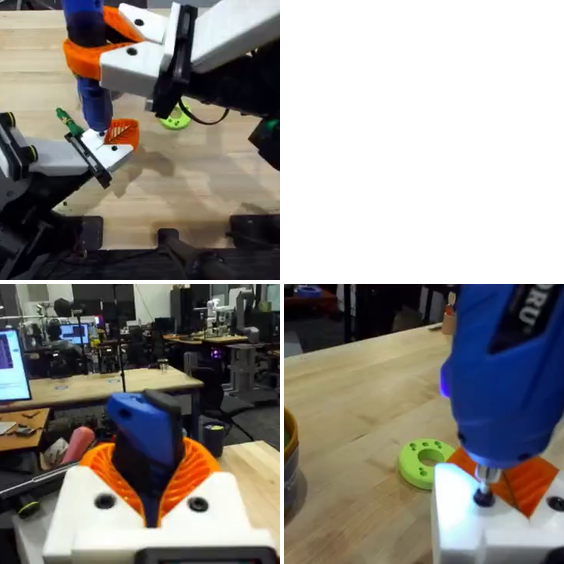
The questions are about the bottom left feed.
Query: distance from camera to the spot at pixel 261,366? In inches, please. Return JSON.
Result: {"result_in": 179.4}
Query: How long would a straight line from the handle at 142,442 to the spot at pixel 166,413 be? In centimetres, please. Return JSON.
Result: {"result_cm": 2.0}
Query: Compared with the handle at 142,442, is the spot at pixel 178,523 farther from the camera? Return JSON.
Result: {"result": false}
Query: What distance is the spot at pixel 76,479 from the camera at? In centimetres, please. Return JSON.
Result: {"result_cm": 12.7}
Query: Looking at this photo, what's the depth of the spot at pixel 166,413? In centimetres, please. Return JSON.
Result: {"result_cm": 14.1}
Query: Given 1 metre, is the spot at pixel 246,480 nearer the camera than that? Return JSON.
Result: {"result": true}
